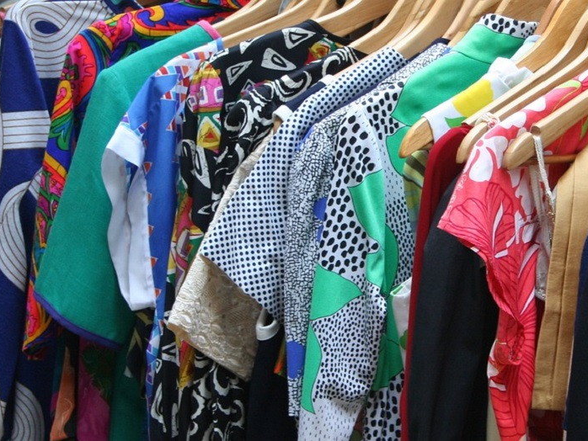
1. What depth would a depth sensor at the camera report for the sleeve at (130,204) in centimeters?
Approximately 203 cm
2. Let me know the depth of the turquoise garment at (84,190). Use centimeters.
Approximately 203 cm
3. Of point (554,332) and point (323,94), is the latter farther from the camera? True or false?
True
